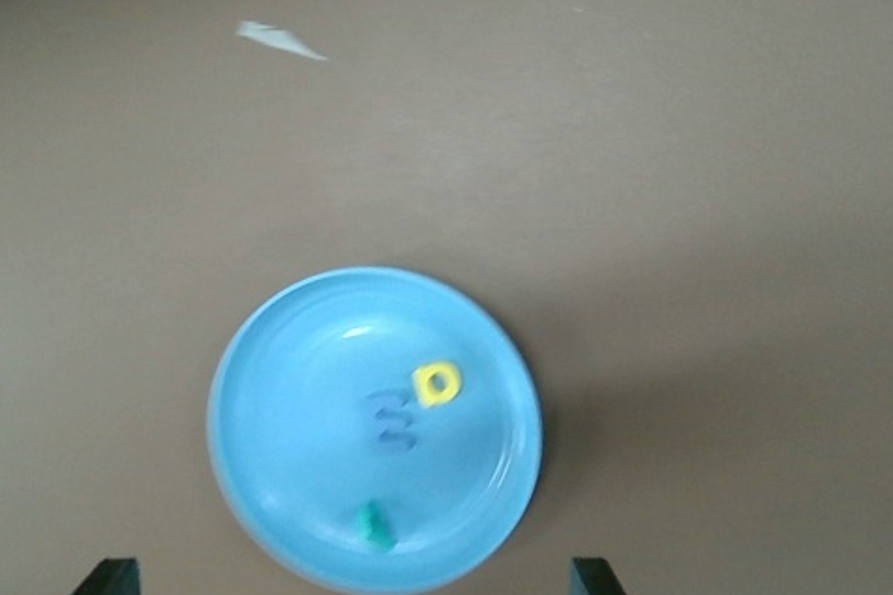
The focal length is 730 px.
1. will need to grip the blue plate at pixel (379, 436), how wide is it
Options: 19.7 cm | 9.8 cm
19.7 cm
